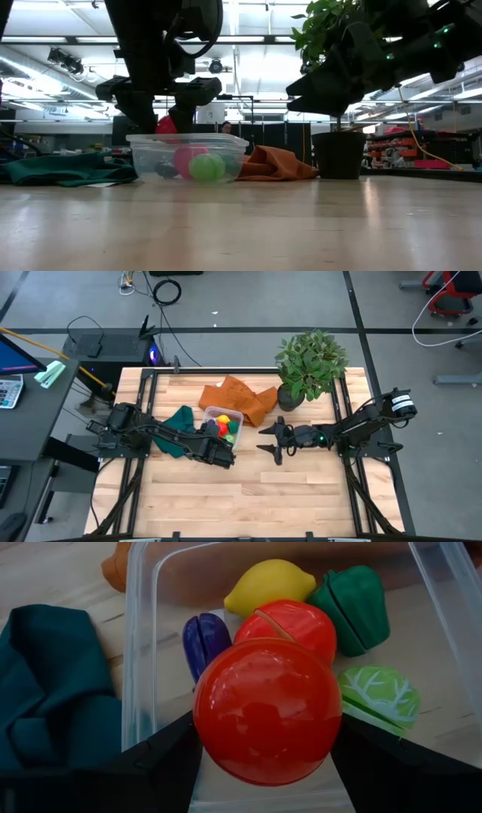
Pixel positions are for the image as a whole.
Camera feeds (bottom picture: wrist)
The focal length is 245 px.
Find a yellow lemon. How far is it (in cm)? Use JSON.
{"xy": [269, 585], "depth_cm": 15.4}
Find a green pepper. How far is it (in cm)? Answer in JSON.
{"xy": [354, 606], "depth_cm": 14.3}
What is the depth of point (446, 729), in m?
0.156
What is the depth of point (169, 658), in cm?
19.5
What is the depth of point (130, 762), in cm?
6.1
